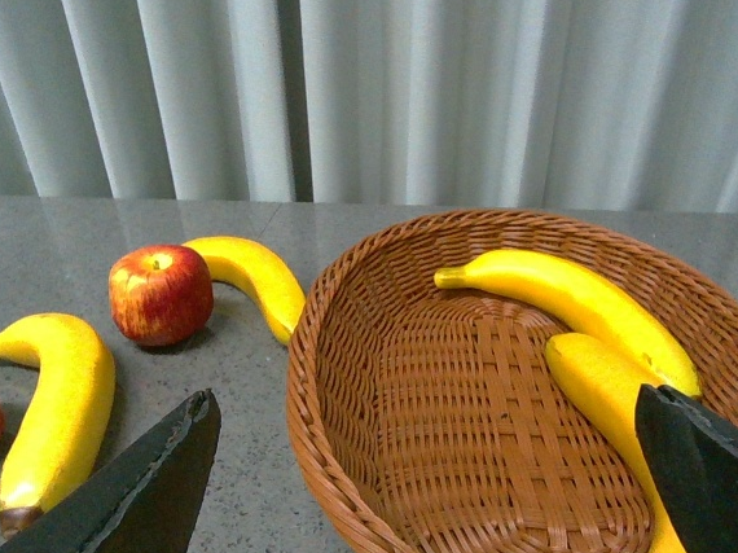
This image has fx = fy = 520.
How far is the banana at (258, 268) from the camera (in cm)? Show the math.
Actual size ≈ 4.2 cm
Edge pixels: (239, 289), (274, 253)
Size in the image = √((274 - 239)² + (289 - 253)²) = 50 px
Depth = focal length × actual size / size in the image = 520 × 4.2 / 50 = 43.7 cm
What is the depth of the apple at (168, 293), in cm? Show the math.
Actual size ≈ 6.8 cm
Edge pixels: (111, 301), (211, 288)
Size in the image = √((211 - 111)² + (301 - 288)²) = 101 px
Depth = focal length × actual size / size in the image = 520 × 6.8 / 101 = 35.0 cm
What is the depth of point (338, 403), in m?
0.281
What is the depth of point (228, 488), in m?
0.271
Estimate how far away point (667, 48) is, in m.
0.540
